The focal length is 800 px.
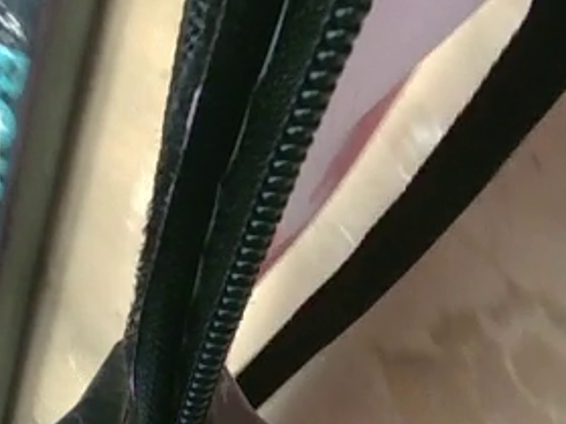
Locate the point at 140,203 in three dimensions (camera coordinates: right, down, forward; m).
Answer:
(-0.076, -0.004, 0.419)

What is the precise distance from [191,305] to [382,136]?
0.229 m

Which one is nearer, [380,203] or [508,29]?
[508,29]

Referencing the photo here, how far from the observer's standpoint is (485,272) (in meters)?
0.278

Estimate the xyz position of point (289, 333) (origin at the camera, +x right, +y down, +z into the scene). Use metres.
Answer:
(0.002, 0.052, 0.341)

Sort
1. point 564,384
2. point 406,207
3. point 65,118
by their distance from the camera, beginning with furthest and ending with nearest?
1. point 65,118
2. point 406,207
3. point 564,384

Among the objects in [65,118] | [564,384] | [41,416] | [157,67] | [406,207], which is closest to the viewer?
[564,384]

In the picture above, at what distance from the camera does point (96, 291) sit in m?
0.449

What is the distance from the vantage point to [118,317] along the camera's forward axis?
431 millimetres

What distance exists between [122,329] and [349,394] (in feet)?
0.527

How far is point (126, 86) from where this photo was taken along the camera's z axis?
43.2 centimetres

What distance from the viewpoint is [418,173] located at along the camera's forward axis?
0.983 feet

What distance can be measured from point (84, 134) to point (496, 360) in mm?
282

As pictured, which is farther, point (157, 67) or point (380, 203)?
point (157, 67)

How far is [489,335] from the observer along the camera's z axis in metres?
0.276

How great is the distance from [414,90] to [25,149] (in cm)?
23.2

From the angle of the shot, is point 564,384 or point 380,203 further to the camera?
point 380,203

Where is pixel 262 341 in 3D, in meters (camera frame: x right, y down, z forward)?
(-0.009, 0.057, 0.351)

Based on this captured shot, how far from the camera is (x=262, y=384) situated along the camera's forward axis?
350 millimetres

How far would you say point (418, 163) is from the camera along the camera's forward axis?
11.74 inches

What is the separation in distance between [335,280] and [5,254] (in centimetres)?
22.5

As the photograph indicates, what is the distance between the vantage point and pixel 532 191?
268 mm
